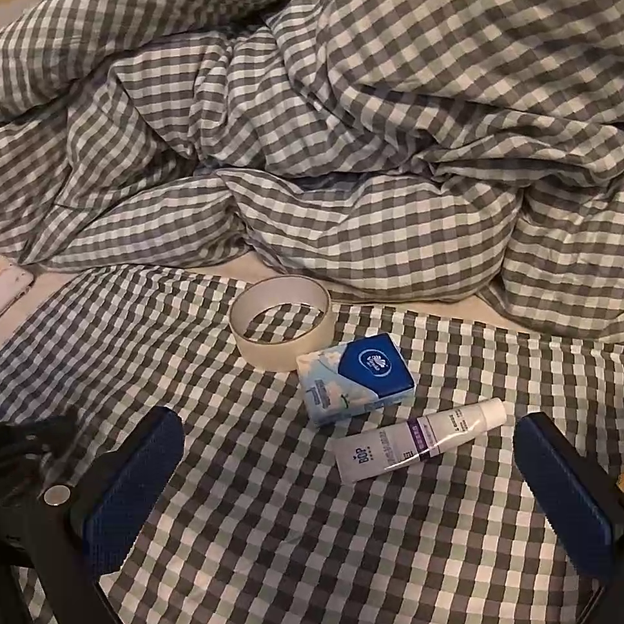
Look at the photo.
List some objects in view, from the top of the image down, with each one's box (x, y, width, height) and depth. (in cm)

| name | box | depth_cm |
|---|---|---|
| beige tape roll | [229, 275, 106, 97] | 33.7 |
| blue tissue pack | [297, 333, 118, 93] | 26.5 |
| white tube | [330, 399, 178, 84] | 24.2 |

